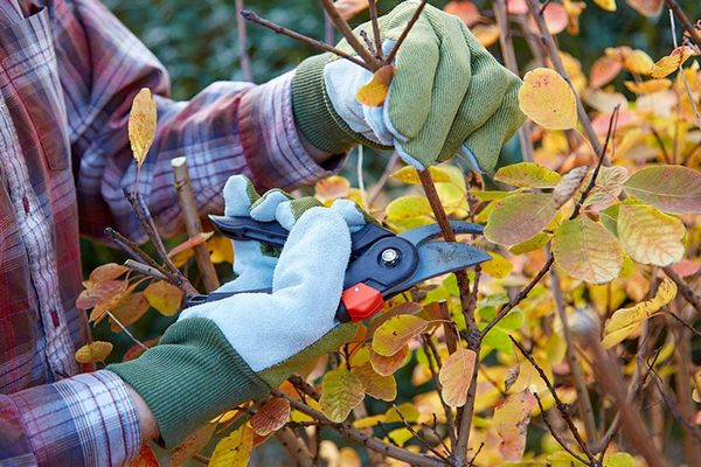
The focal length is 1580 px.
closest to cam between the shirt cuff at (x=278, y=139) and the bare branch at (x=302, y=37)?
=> bare branch
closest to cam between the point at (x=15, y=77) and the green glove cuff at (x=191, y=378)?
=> green glove cuff at (x=191, y=378)
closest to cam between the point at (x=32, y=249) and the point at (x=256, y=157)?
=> point at (x=32, y=249)
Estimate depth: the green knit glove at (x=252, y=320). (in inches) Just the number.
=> 40.9
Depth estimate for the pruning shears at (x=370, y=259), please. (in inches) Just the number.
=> 42.6
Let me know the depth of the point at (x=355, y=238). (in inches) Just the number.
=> 43.5
